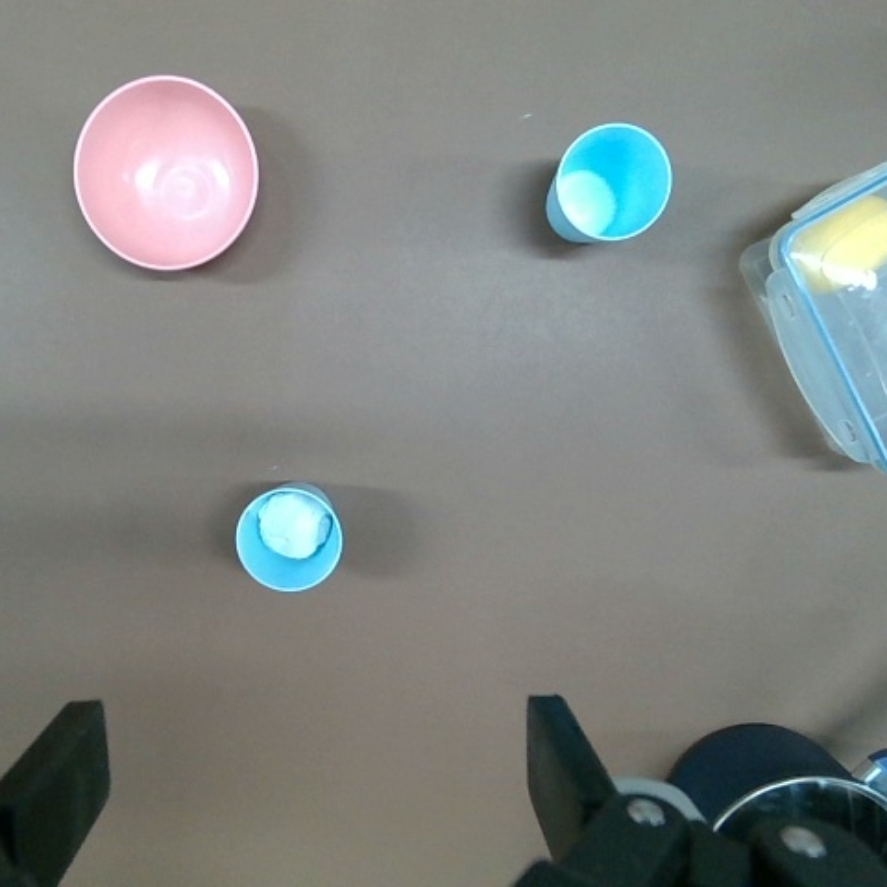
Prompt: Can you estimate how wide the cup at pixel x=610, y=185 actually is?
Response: roughly 0.084 meters

